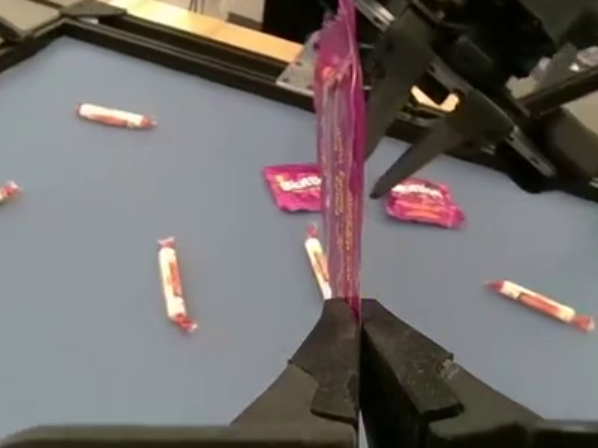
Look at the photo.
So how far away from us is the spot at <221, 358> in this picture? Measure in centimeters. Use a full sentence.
The camera is separated from the spot at <221, 358> by 33.1 cm.
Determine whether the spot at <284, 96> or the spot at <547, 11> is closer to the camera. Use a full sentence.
Of the spot at <284, 96> and the spot at <547, 11>, nearest the camera position is the spot at <547, 11>.
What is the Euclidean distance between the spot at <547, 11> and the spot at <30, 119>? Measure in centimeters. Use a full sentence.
In the real scene, the spot at <547, 11> and the spot at <30, 119> are separated by 46.7 cm, point to point.
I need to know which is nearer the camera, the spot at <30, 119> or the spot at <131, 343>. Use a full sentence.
Of the spot at <131, 343> and the spot at <30, 119>, the one nearer the lens is the spot at <131, 343>.
